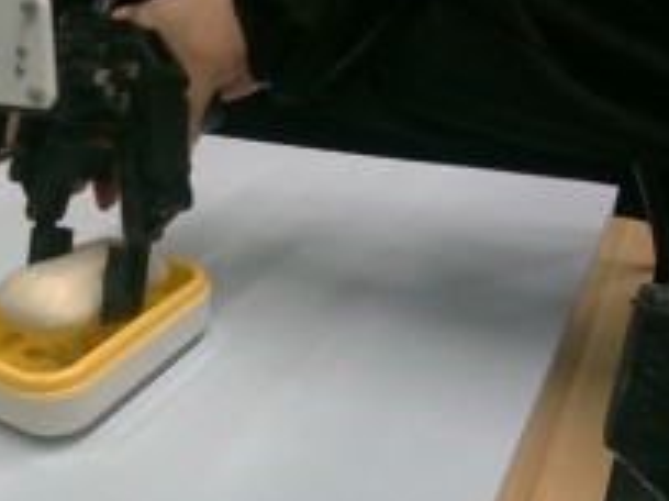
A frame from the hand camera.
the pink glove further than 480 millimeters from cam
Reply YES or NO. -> This image doesn't seem to have a pink glove in it.
soap visible? Reply YES or NO. -> YES
Let me know the depth of the spot at pixel (169, 192). Reply in plain English. -> From where the picture was taken, the spot at pixel (169, 192) is about 312 millimeters away.
depth of the spot at pixel (294, 14)
Reply in plain English. -> The spot at pixel (294, 14) is at a depth of 350 millimeters.
